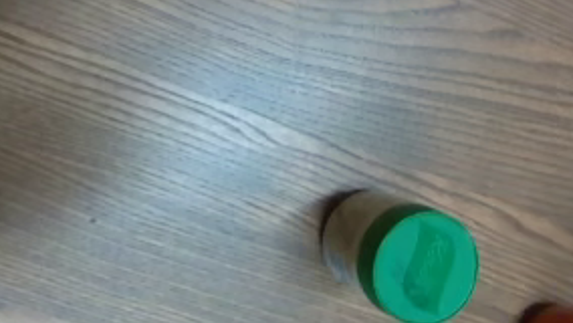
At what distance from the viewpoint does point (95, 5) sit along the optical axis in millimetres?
390

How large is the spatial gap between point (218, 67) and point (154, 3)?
0.06 meters

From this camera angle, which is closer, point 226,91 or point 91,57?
point 91,57

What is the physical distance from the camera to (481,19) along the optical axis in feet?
1.53

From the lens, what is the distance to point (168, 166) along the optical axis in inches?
16.22

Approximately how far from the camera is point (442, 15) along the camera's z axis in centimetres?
45.7

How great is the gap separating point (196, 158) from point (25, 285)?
13.1 centimetres

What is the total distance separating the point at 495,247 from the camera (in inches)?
19.12

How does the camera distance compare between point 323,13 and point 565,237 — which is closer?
point 323,13

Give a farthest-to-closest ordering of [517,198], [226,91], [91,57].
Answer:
[517,198] > [226,91] > [91,57]

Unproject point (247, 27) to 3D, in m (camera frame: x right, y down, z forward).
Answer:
(-0.026, -0.087, 0.418)

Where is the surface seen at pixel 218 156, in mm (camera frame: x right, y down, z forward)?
(-44, -4, 421)

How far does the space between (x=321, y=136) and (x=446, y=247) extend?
0.367ft

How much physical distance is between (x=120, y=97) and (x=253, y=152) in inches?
3.62

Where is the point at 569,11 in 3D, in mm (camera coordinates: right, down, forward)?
(204, -110, 485)

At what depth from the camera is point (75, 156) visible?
395mm

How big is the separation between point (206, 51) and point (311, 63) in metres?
0.07

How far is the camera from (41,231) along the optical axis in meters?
0.39

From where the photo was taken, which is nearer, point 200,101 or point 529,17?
point 200,101

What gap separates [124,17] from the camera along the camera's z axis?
15.58 inches

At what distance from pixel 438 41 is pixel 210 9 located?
6.32 inches

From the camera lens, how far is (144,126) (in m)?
0.41

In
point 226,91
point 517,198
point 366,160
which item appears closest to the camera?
point 226,91
